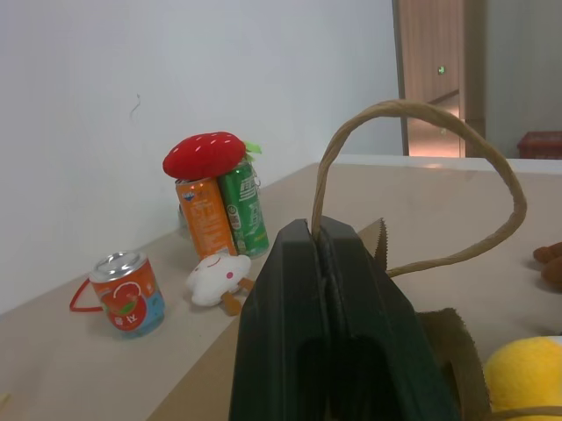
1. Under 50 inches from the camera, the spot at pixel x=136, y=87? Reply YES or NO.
YES.
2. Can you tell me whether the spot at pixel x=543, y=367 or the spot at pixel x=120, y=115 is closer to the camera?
spot at pixel x=543, y=367
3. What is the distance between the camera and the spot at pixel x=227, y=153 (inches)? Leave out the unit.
18.4
